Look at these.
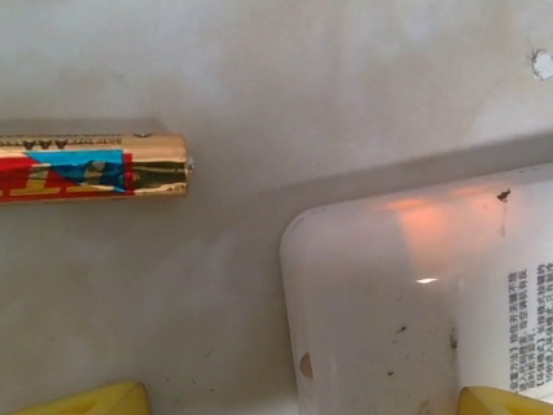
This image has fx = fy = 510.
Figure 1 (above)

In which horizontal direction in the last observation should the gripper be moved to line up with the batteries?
left
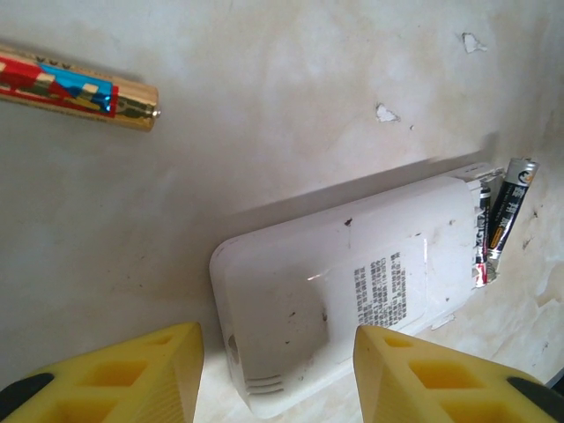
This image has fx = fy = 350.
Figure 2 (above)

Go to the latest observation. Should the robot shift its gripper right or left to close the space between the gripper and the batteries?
right
